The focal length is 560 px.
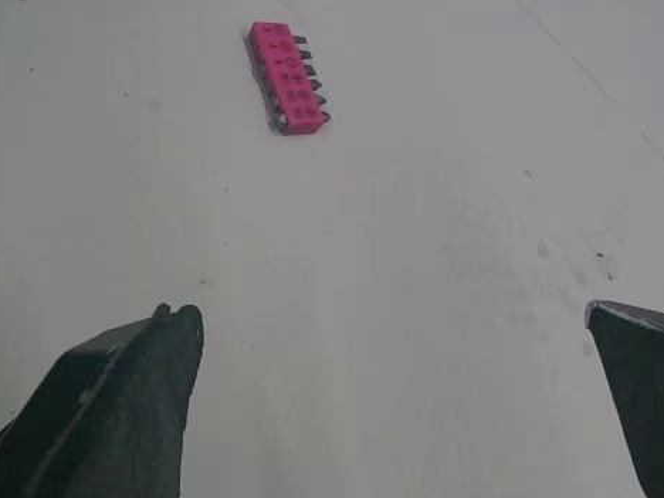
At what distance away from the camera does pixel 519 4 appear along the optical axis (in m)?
0.336

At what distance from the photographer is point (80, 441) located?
0.058 m

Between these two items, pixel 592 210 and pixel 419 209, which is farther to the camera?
pixel 592 210

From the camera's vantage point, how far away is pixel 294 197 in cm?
20.5

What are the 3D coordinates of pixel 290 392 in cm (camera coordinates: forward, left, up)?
(17.5, 1.3, -4.5)

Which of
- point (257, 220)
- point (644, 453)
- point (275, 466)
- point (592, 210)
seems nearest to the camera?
point (644, 453)

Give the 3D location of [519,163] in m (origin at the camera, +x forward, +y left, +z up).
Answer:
(0.277, -0.094, 0.042)

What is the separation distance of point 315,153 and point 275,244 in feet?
0.146

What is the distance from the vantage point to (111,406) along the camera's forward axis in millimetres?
63

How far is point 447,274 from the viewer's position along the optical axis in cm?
22.6

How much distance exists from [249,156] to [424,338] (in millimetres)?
93

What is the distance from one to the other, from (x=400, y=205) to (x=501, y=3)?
17.5 cm

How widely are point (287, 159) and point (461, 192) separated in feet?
0.276

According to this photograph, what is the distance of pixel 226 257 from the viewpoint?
0.602 feet

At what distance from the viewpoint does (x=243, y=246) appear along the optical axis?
0.617 ft

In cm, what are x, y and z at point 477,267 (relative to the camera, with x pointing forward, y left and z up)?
(23.6, -6.2, -0.8)

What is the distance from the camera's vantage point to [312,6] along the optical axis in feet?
0.817

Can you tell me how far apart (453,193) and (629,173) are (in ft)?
0.476

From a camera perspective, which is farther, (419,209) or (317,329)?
(419,209)

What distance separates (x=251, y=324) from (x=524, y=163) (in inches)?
6.75

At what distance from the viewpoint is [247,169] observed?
20.1 cm

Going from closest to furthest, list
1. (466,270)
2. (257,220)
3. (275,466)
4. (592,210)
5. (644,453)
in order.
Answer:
(644,453) → (275,466) → (257,220) → (466,270) → (592,210)

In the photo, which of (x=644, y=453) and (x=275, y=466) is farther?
(x=275, y=466)
